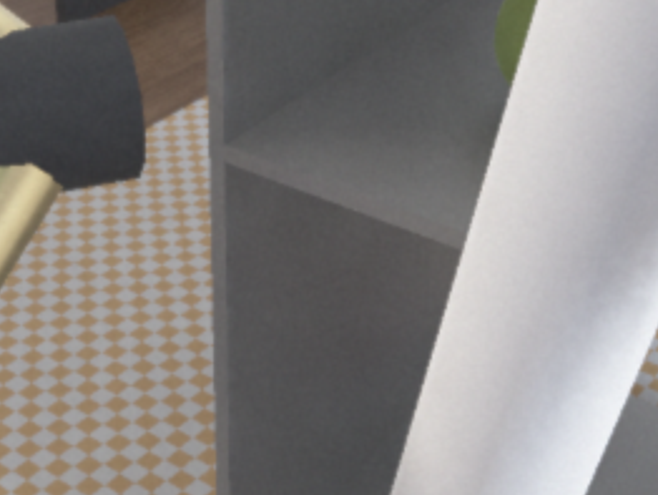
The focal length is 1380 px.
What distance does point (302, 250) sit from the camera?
2.343ft

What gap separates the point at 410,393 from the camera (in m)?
0.901

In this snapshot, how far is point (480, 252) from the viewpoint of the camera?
382 millimetres

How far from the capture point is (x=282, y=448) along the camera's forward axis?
2.528 feet

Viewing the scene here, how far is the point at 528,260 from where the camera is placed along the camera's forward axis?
1.201ft

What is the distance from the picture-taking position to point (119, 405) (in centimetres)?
92.3

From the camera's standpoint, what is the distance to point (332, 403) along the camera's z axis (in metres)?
0.806
